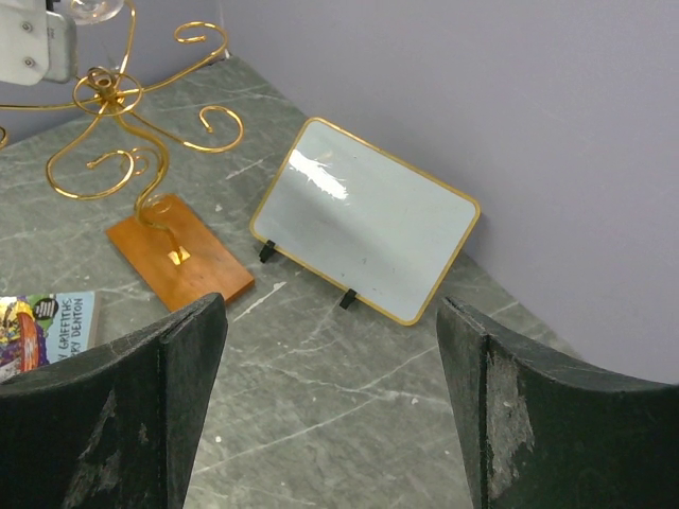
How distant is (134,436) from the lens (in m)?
0.081

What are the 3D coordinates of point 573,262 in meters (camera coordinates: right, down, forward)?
(0.312, 0.015, 0.573)

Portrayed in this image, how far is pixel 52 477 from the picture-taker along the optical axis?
0.062 m

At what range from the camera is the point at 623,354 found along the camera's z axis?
0.595 metres

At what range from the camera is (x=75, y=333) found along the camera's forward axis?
0.545 m

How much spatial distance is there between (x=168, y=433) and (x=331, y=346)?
1.708 ft

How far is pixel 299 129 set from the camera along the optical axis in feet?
2.705

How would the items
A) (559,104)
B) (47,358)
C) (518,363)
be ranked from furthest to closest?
(47,358) > (559,104) > (518,363)

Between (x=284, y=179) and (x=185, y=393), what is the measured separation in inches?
22.22

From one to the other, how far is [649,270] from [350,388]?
1.329 ft

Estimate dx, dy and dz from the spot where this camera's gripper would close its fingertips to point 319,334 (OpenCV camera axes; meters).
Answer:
(-0.038, 0.105, 0.464)

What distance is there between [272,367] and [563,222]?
0.441 m

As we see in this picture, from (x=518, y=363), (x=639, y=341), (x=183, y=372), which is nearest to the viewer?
(x=518, y=363)

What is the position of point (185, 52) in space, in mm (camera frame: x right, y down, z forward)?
(-340, -417, 866)

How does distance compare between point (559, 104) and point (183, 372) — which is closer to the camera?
point (183, 372)

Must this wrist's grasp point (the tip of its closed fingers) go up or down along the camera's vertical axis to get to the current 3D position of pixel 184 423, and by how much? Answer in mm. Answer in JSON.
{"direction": "down", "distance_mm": 27}

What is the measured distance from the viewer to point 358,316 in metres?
0.638

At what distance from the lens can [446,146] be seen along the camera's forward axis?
62.8 centimetres

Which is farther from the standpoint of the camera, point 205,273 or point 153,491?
point 205,273

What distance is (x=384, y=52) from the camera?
61.4 centimetres

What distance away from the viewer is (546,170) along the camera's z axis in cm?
52.7

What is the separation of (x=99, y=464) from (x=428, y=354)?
58.7 cm

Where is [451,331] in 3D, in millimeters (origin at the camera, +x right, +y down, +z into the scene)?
(33, 25, 132)

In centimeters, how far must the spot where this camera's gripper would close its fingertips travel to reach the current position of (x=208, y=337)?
4.7

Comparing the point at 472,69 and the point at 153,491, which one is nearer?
the point at 153,491

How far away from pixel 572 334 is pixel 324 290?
0.395m

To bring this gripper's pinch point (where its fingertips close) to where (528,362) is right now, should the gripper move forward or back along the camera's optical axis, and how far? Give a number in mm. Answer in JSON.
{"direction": "back", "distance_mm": 64}
